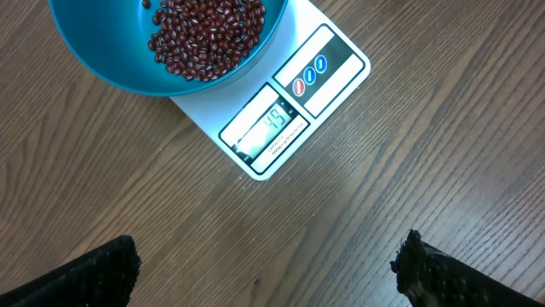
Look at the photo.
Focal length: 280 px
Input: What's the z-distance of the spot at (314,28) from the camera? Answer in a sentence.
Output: The distance between the camera and the spot at (314,28) comes out to 24.8cm.
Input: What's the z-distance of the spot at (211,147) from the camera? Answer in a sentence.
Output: The distance between the camera and the spot at (211,147) comes out to 27.7cm.
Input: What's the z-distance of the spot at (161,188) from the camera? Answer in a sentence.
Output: The distance between the camera and the spot at (161,188) comes out to 28.2cm.
